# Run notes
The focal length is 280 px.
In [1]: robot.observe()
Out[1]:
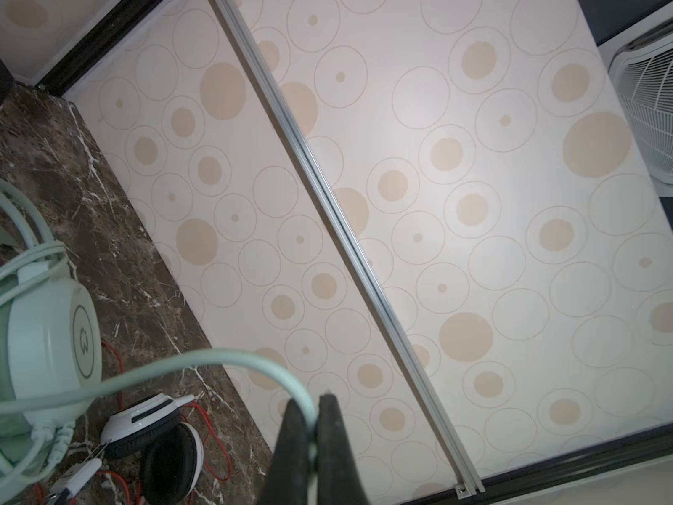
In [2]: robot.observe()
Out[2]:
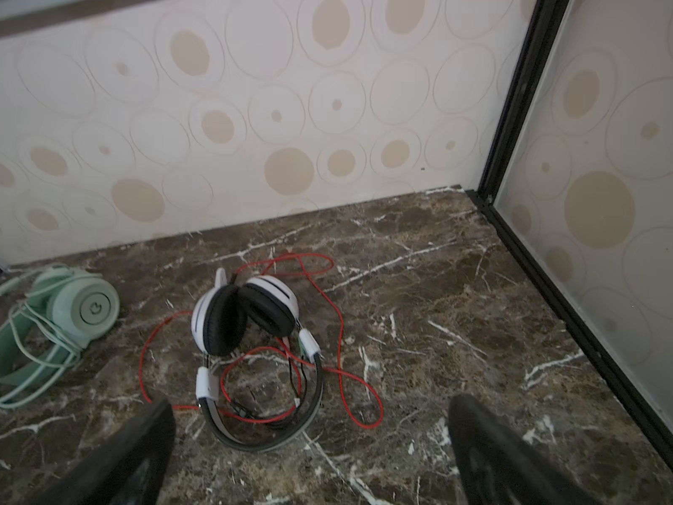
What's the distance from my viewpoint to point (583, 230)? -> 0.468 m
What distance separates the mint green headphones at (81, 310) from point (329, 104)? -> 0.536 m
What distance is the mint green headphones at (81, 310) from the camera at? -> 0.432 m
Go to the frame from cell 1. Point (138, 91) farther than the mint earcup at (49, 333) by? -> 0.436 m
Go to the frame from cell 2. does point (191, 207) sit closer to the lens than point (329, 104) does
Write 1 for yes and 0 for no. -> 0
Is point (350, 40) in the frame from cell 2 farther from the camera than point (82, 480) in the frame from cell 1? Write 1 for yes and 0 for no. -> 1
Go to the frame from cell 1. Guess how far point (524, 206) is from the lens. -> 0.577 m
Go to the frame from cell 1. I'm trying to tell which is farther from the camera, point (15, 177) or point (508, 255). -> point (508, 255)
